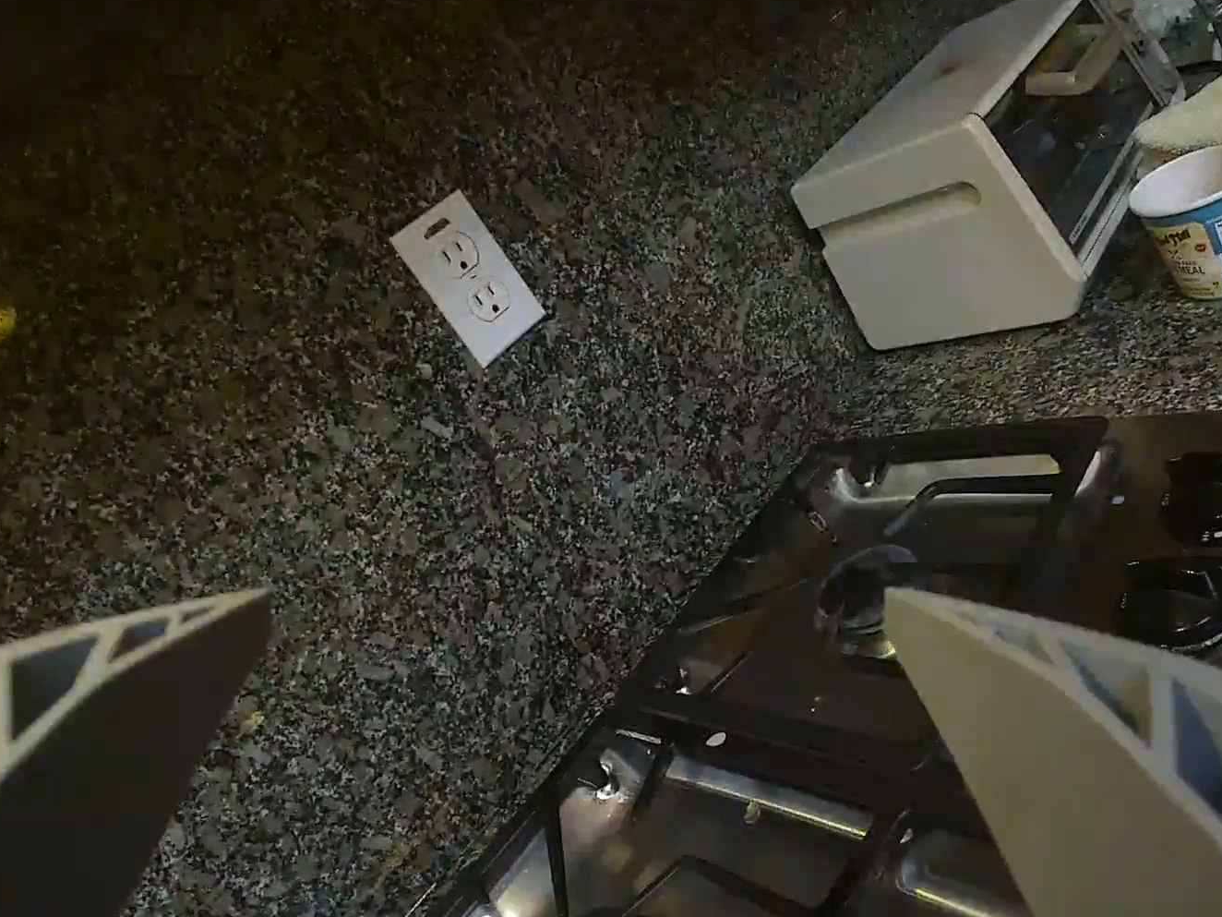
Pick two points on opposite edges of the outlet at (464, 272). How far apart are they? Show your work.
Physical size ≈ 11.1 cm
Edge pixels: (423, 214), (513, 340)
Apparent size = √((513 − 423)² + (340 − 214)²) = 155 px
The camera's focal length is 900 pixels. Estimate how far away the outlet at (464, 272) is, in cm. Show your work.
Distance from the camera = focal length × physical size / apparent size = 900 × 11.1 / 155 = 64.5 cm
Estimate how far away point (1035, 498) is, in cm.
53.4
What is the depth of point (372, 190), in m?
0.613
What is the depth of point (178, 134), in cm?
54.7
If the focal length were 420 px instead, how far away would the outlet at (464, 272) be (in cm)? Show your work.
Distance from the camera = focal length × physical size / apparent size = 420 × 11.1 / 155 = 30.1 cm
